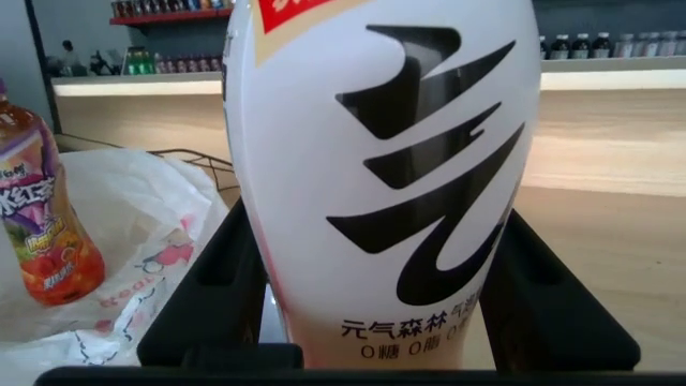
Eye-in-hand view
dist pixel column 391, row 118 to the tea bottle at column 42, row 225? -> Approximately 39.6 centimetres.
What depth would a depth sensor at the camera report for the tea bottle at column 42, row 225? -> Roughly 32.6 centimetres.
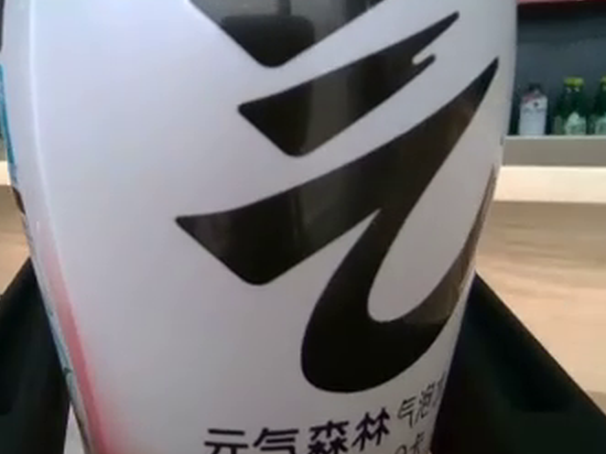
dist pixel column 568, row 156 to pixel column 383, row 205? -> Approximately 33.6 centimetres.
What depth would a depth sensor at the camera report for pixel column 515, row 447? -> Roughly 7.9 centimetres.
